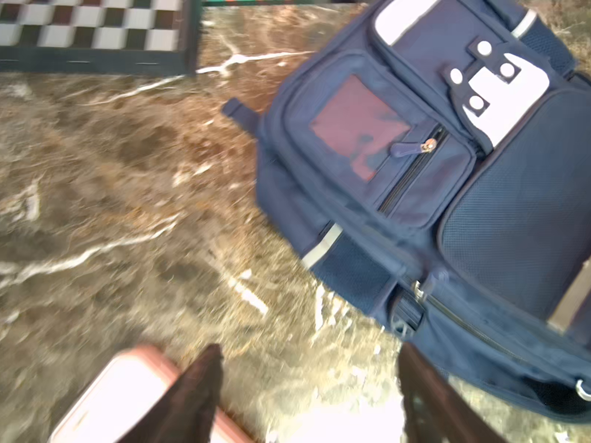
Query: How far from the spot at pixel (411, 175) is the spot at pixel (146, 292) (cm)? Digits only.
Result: 28.4
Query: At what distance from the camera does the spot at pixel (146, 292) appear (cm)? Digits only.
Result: 26.1
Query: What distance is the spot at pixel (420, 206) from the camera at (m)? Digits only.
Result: 0.223
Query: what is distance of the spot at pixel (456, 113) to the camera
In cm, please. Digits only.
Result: 24.2
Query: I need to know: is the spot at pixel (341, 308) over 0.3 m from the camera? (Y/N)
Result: N.
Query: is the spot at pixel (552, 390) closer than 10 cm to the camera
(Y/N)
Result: N.
